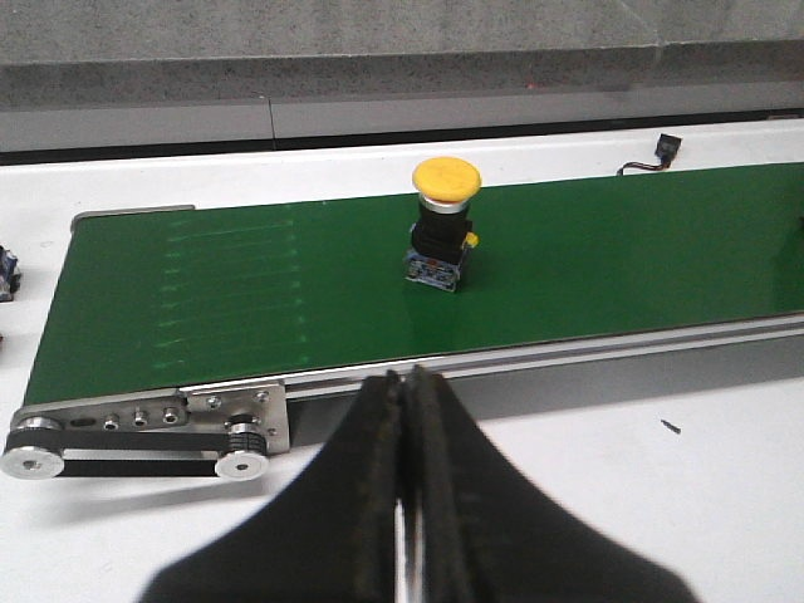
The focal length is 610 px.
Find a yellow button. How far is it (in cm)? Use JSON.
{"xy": [442, 179], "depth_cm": 32.6}
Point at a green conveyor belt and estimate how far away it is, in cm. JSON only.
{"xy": [173, 298], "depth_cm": 36.0}
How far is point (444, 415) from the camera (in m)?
0.10
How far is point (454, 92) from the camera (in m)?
0.59
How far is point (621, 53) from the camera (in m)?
0.59
